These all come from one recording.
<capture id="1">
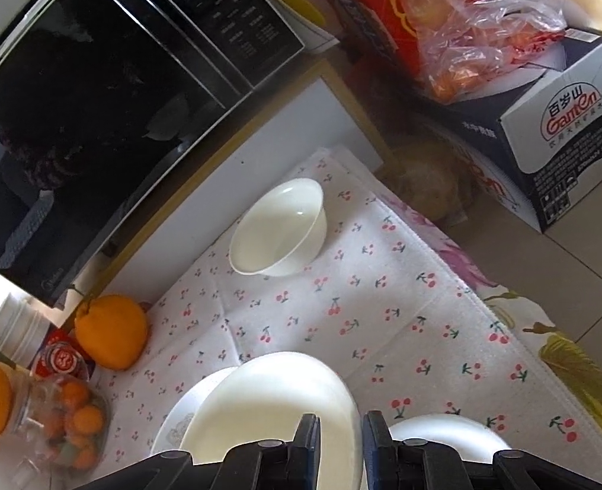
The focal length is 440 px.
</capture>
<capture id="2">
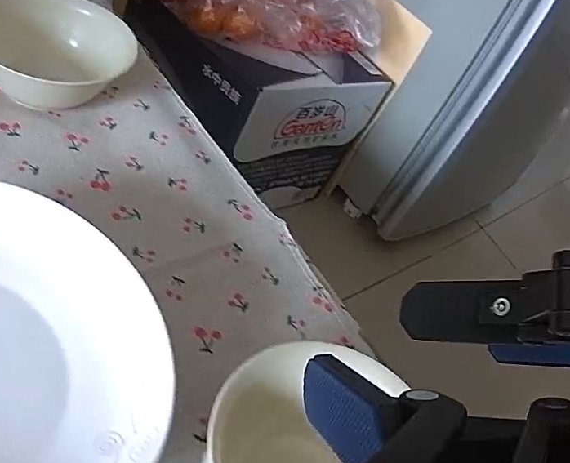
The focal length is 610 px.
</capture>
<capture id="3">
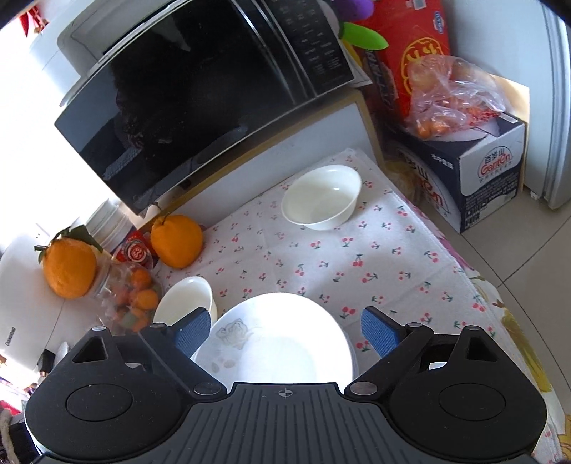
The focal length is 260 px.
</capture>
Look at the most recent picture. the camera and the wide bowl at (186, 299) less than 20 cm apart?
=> No
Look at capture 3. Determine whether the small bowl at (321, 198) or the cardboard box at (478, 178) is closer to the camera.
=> The small bowl
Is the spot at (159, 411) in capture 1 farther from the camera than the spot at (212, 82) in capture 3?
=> Yes
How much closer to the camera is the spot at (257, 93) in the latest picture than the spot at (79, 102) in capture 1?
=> 6.6 cm
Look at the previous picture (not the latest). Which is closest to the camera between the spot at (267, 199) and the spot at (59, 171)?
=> The spot at (59, 171)
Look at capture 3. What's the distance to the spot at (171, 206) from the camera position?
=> Roughly 48.9 cm
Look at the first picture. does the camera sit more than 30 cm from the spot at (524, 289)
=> Yes
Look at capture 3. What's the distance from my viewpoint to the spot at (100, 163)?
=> Roughly 34.3 cm
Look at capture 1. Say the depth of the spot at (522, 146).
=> Roughly 53.3 cm
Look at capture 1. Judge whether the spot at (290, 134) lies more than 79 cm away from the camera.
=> No
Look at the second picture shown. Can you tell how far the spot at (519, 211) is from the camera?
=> Roughly 132.3 cm
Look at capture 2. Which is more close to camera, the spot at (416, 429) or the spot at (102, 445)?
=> The spot at (416, 429)
